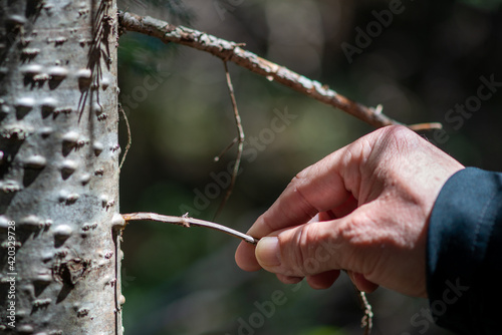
Seen from the camera, the bare stick located at (251, 65) lies at a depth of 40.4 centimeters.
The distance from the camera to the point at (93, 125) comes out to 31.2 centimeters.
In camera coordinates, the point at (354, 235) has a depth of 32.8 centimeters.
The estimated depth of the point at (56, 45) from the camera is 29.8 centimeters.
A string stretched from the bare stick located at (251, 65) to the point at (56, 45) would measure 14.3 centimeters.
